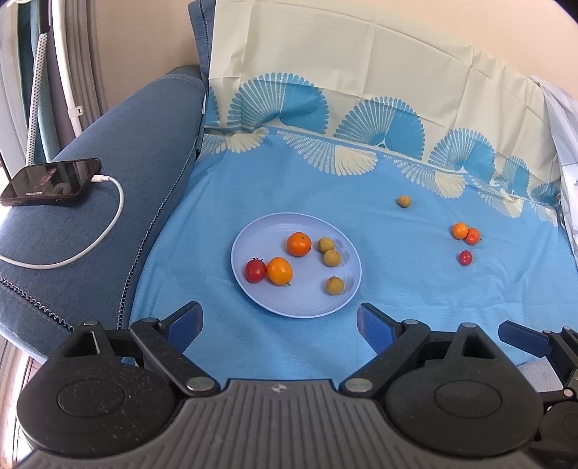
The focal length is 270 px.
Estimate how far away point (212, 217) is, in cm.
44.2
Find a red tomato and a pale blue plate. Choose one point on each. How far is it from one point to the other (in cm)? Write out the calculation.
Red tomato: at (255, 269), depth ≈ 36.7 cm
Pale blue plate: at (263, 238), depth ≈ 42.8 cm
Offset across the image ≈ 4.4 cm
Depth offset = 42.8 - 36.7 = 6.1 cm
Total distance = √(offset across the image² + depth offset²) = √(4.4² + 6.1²) = 7.5 cm
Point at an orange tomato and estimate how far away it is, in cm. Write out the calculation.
Location: (298, 243)
Edge pixels: (290, 236), (307, 253)
Apparent span = √((307 - 290)² + (253 - 236)²) = 24 px
Physical span ≈ 3.6 cm
Depth = focal length · physical span / apparent span = 270 · 3.6 / 24 = 40.5 cm
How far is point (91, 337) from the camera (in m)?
0.08
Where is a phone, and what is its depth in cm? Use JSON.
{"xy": [57, 183], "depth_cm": 22.9}
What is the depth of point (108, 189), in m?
0.27
